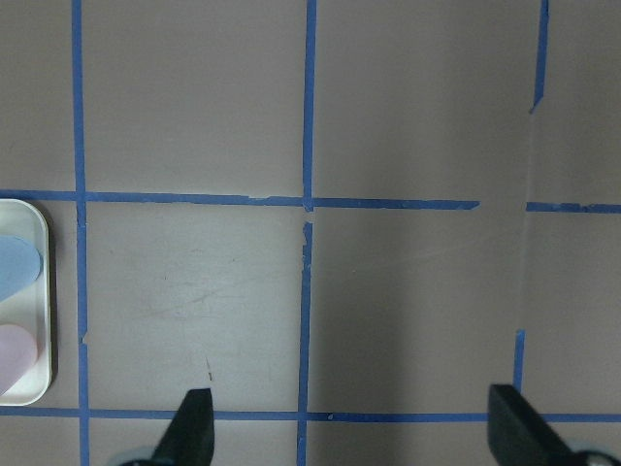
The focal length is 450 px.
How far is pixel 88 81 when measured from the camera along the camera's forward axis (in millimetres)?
466

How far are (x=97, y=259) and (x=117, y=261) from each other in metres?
0.022

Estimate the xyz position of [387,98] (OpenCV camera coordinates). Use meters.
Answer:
(0.078, -0.144, 0.475)

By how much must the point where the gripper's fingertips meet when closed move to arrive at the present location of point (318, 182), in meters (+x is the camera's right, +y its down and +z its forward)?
(-0.006, -0.114, 0.321)

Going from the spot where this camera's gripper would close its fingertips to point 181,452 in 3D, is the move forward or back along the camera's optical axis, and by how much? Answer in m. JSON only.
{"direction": "back", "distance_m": 0.048}

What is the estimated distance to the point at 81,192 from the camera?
1.564 feet

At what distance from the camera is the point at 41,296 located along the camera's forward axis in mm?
482

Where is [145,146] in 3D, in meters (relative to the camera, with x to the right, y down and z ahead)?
(-0.177, -0.093, 0.474)

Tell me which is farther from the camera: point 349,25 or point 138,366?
point 138,366

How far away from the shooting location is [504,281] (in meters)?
0.496

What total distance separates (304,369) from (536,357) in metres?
0.261

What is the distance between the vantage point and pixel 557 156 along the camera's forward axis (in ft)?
1.590

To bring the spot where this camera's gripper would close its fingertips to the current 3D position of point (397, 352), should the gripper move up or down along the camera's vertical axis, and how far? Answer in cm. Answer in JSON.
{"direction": "down", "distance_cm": 7.4}

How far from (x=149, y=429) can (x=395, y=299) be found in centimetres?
31.0

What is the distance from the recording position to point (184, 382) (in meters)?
0.499

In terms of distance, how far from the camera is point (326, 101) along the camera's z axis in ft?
1.553

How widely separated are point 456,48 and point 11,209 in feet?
1.631

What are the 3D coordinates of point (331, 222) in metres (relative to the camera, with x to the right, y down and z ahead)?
(0.020, -0.013, 0.486)

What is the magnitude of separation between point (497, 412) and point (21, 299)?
504mm

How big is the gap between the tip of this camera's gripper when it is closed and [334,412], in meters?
0.374

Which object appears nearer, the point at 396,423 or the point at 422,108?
the point at 422,108

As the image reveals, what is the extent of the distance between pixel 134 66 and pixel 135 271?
21.5cm

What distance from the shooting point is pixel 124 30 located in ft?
1.516

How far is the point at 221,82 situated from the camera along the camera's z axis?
18.47 inches
